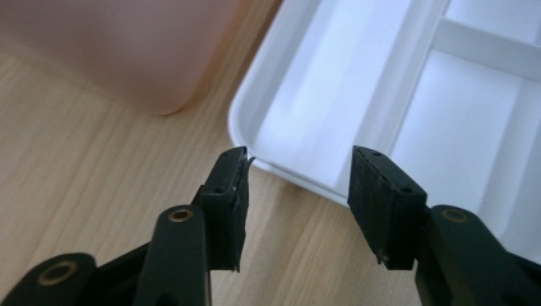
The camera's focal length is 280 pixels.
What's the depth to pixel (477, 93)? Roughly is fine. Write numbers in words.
six inches

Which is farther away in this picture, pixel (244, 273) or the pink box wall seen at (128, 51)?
pixel (244, 273)

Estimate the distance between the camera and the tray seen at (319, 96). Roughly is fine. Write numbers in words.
seven inches

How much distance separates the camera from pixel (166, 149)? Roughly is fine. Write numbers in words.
seven inches

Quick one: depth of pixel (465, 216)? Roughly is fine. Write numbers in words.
three inches

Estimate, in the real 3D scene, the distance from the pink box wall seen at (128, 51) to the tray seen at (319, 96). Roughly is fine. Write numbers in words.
four inches

